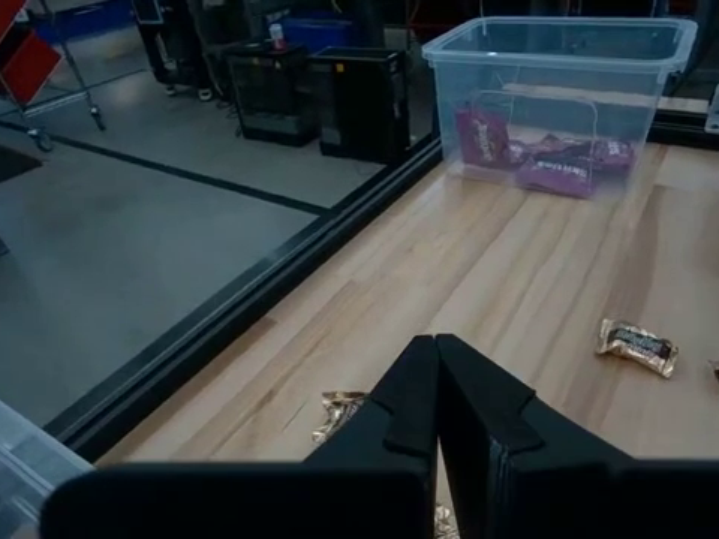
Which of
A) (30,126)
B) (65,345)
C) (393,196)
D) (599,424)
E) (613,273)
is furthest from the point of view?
(30,126)

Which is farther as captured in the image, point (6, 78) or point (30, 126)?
point (30, 126)

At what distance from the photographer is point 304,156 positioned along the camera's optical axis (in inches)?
110.48

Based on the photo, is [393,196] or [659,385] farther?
[393,196]

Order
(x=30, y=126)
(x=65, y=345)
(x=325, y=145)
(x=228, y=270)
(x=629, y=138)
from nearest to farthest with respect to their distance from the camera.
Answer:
(x=629, y=138) → (x=65, y=345) → (x=228, y=270) → (x=325, y=145) → (x=30, y=126)

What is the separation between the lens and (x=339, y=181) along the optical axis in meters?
2.50

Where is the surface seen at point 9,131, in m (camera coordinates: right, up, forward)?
(-2.580, 1.024, 3.697)

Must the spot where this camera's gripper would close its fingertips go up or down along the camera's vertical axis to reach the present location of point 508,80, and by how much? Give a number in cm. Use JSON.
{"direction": "up", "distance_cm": 21.0}

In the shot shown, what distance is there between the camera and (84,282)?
2.02 meters

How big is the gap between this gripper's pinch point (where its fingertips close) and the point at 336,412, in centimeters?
21.4

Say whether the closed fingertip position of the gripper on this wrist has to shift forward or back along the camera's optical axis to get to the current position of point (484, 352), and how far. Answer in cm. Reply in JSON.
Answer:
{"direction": "forward", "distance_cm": 25.0}

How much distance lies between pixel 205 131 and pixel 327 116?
3.543 ft

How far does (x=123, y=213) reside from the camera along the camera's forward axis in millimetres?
2474

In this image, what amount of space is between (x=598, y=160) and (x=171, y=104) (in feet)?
13.11

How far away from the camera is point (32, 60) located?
3110 millimetres

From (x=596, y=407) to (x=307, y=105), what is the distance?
279.9 centimetres

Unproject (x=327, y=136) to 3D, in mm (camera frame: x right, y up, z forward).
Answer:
(-177, 743, 2737)

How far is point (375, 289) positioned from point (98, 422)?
0.760 ft

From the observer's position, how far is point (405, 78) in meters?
2.46

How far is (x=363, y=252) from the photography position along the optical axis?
0.48 meters

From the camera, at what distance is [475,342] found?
0.37 metres

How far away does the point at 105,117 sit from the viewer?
147.73 inches

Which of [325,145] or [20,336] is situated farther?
[325,145]

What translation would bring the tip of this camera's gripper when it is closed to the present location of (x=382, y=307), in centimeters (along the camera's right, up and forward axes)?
(0.4, -1.3, 30.5)

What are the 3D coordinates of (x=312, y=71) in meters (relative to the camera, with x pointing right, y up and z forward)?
(-0.242, 1.033, 2.541)

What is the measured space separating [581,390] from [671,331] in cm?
9.6

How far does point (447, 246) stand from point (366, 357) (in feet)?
0.52
